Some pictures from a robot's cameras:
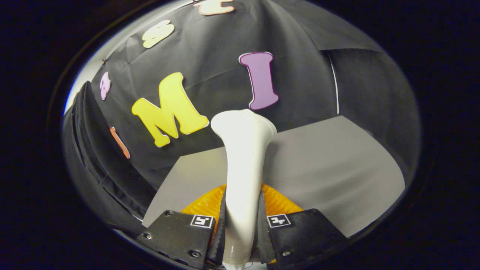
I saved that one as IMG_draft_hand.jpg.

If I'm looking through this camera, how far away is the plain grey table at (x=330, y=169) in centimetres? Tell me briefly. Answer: It's roughly 14.7 cm from the lens.
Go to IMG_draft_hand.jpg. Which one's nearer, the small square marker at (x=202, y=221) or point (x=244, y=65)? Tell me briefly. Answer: The small square marker at (x=202, y=221).
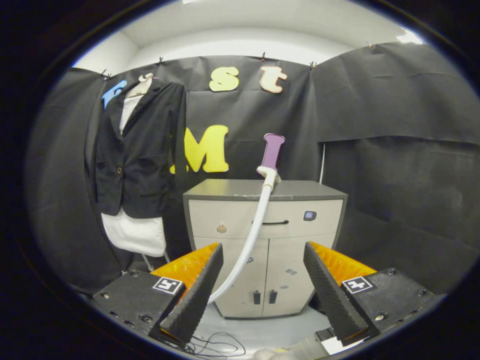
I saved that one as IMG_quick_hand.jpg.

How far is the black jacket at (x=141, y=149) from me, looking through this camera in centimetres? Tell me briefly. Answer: Around 50.8 cm.
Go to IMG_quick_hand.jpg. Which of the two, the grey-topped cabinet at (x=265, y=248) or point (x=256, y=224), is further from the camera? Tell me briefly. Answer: the grey-topped cabinet at (x=265, y=248)
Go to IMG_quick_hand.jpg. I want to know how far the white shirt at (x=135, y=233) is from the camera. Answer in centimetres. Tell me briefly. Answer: The camera is 51.7 cm from the white shirt at (x=135, y=233).
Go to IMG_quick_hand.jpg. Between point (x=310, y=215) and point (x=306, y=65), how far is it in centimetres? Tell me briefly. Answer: roughly 119.6 cm
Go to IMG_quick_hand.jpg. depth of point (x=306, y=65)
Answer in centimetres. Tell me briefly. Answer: Approximately 81.8 cm.
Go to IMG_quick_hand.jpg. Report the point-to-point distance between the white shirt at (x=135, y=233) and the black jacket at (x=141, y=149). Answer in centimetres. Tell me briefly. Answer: Close to 37.7 cm.
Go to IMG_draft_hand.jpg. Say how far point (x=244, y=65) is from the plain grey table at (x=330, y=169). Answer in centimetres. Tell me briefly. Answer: Around 46.6 cm, point to point.
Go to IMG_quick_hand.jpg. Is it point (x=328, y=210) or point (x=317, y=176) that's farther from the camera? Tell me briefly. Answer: That's point (x=317, y=176).
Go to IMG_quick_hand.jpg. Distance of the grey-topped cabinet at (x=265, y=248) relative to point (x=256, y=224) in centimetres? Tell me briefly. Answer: Just about 18.5 cm.
